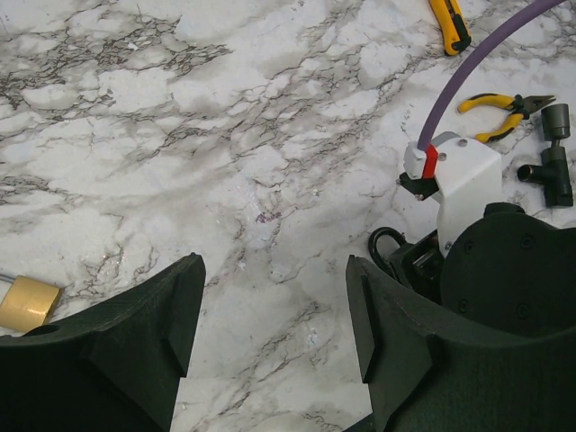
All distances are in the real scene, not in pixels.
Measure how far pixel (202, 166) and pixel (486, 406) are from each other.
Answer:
30.2 cm
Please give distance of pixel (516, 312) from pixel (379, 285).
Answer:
7.5 cm
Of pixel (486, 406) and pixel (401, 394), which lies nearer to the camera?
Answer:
Pixel (486, 406)
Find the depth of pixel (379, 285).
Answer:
10.6 cm
